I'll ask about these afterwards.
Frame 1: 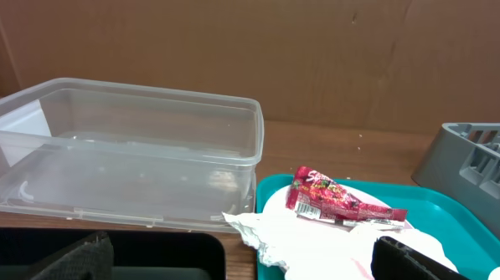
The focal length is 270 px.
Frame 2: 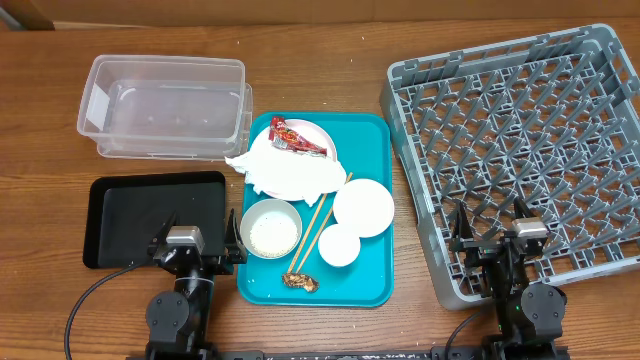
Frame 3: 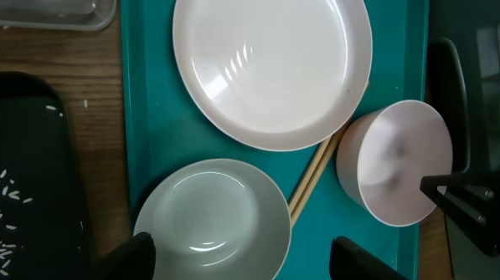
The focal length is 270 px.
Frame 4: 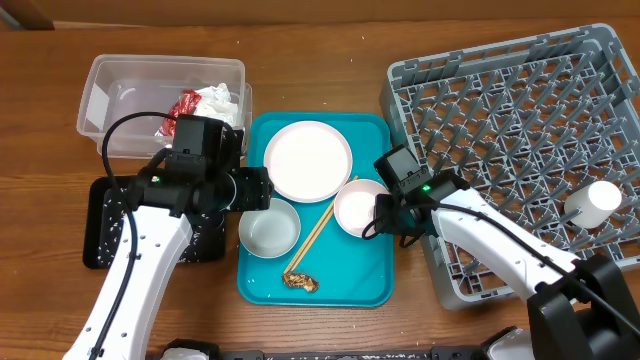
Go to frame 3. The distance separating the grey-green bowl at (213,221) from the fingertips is 15.3cm.
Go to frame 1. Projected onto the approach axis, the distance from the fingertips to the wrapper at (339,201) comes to 19.5cm.
